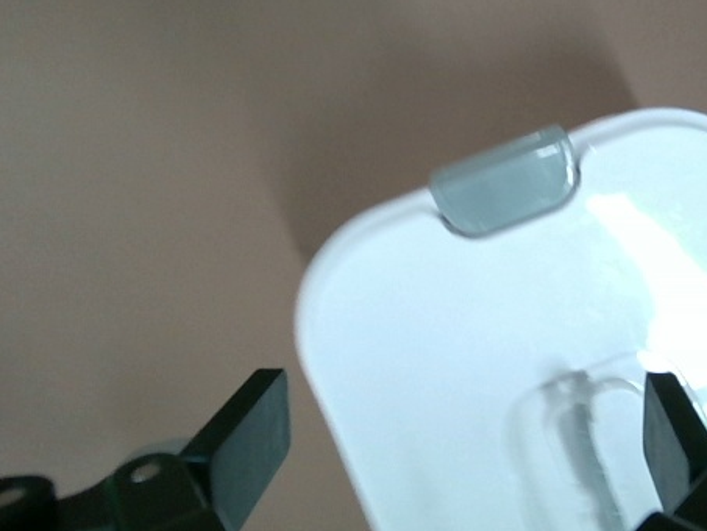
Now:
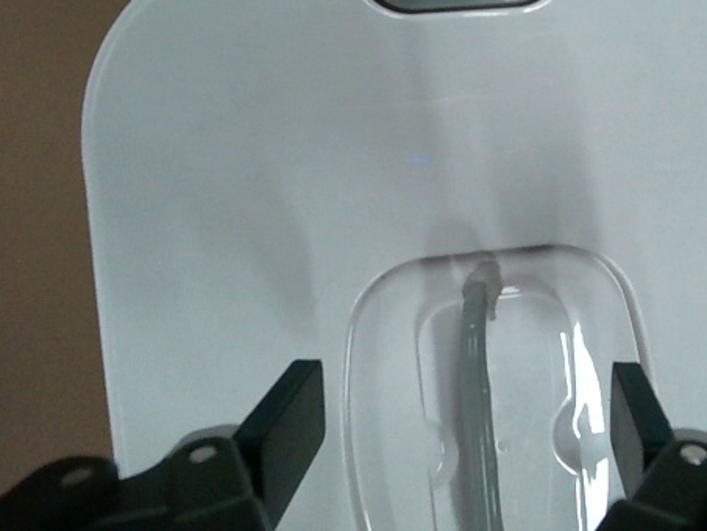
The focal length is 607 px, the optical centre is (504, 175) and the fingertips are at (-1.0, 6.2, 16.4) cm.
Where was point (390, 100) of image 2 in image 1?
[487, 294]
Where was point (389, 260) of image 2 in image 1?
[515, 392]
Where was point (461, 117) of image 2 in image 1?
[536, 292]
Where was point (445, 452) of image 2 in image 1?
[585, 499]
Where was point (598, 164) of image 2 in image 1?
[637, 295]
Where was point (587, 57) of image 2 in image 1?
[608, 229]
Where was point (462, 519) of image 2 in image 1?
out of view
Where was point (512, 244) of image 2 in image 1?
[593, 361]
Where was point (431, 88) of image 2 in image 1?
[511, 279]
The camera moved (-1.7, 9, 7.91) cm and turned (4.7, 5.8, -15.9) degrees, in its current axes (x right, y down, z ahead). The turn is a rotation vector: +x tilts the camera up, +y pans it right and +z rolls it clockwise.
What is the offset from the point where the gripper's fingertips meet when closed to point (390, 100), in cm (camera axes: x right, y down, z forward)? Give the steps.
Same point in image 1: (487, 294)
Lens distortion: small
With the camera's turn undone = (487, 294) rotated by (-4.7, -5.8, 15.9) degrees = (385, 329)
Disparity in y = 329 - 100 = 229 px
Pixels from centre = 329 - 175 = 154 px
Depth = (focal length × move down - pixels from centre × move ahead) / disparity = (607 × 9 - 154 × 7.91) / 229 = (5463 - 1218.14) / 229 = 4244.86 / 229 = 18.5 cm
Right of the camera = (x - centre x) × depth / focal length = (390 - 504) × 18.5 / 607 = -3.5 cm
Down from the camera = (y - centre y) × depth / focal length = (100 - 175) × 18.5 / 607 = -2.3 cm
From the fingertips = (right, down, depth) - fingertips = (-3.5, -2.3, 18.5) - (-1.0, 6.2, 16.4) = (-2.5, -8.5, 2.1) cm
Between the fingers? no
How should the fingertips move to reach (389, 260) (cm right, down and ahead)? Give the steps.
Same point in image 1: (515, 392)
Lens distortion: small
With the camera's turn undone = (515, 392) rotated by (-4.7, -5.8, 15.9) degrees = (384, 437)
Disparity in y = 437 - 260 = 177 px
Pixels from centre = 437 - 175 = 262 px
Depth = (focal length × move down - pixels from centre × move ahead) / disparity = (607 × 9 - 262 × 7.91) / 177 = (5463 - 2072.42) / 177 = 3390.58 / 177 = 19.2 cm
Right of the camera = (x - centre x) × depth / focal length = (389 - 504) × 19.2 / 607 = -3.6 cm
Down from the camera = (y - centre y) × depth / focal length = (260 - 175) × 19.2 / 607 = 2.7 cm
From the fingertips = (right, down, depth) - fingertips = (-3.6, 2.7, 19.2) - (-1.0, 6.2, 16.4) = (-2.6, -3.5, 2.8) cm
Between the fingers? no
